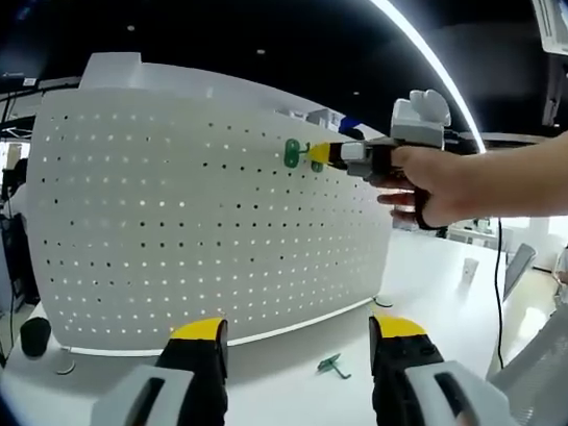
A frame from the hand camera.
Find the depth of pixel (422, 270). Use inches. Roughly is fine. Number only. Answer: 30
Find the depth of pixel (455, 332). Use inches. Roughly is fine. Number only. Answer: 13
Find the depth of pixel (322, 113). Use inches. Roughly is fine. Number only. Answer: 113
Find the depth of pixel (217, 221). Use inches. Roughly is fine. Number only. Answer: 11
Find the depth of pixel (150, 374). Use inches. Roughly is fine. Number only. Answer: 2
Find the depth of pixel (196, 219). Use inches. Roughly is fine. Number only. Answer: 11
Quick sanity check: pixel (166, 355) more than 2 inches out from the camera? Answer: Yes
